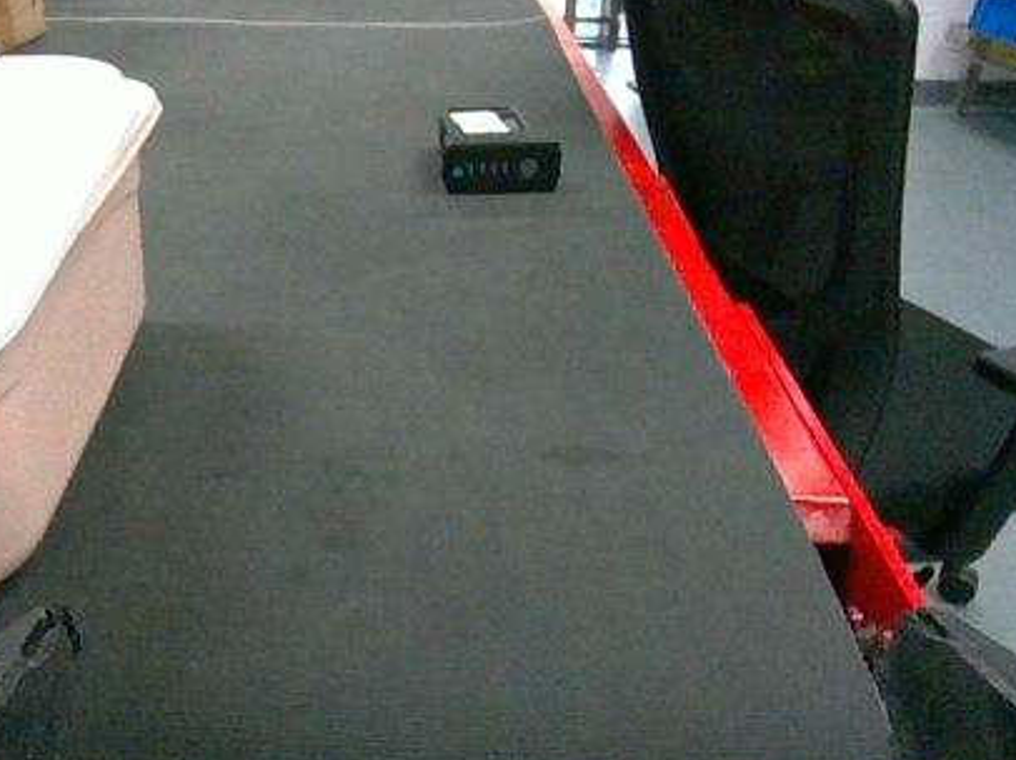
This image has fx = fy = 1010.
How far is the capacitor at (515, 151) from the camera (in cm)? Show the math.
Real size ≈ 10.0 cm
Endpoints: (441, 151), (559, 151)
Size in the image = 559 − 441 = 118 px
Depth = focal length × real size ÷ size in the image = 1010 × 10.0 ÷ 118 = 85.6 cm
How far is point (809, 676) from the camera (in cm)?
38.8
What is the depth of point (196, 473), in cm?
49.9
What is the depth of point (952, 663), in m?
0.088
